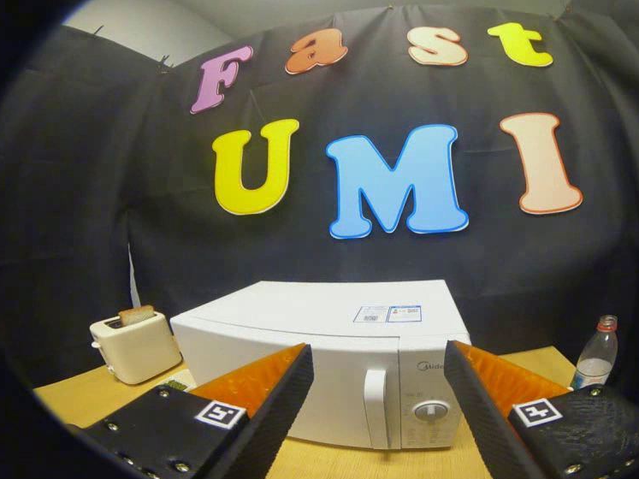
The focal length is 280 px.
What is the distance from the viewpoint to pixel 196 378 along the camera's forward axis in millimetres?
359

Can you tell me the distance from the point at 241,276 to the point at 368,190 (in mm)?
461

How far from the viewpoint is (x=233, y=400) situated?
3.60 inches

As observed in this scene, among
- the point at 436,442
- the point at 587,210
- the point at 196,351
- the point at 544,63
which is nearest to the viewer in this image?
the point at 436,442

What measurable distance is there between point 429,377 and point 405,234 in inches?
17.77

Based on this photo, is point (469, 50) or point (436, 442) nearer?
point (436, 442)

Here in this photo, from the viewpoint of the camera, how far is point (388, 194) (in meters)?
0.650

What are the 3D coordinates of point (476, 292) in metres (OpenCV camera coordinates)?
(0.341, 0.140, 0.538)

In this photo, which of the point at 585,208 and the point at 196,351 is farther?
the point at 585,208

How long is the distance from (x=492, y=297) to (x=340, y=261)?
14.99 inches

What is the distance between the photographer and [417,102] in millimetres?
629

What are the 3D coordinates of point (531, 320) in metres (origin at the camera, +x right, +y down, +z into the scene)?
(0.462, 0.217, 0.470)

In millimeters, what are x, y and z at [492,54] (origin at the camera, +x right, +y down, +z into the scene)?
(473, -655, 539)

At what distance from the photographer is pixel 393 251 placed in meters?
0.650

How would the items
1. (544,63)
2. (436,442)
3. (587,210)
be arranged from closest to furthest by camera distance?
1. (436,442)
2. (587,210)
3. (544,63)

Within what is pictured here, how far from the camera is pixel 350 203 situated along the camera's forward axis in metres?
0.692

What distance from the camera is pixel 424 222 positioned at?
2.012 feet

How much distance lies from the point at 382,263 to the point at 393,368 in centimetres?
43.5

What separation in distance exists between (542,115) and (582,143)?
13.6 centimetres

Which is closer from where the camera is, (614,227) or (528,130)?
(614,227)

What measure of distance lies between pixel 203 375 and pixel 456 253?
578mm

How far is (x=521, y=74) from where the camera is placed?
501 millimetres

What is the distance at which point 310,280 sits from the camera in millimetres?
737
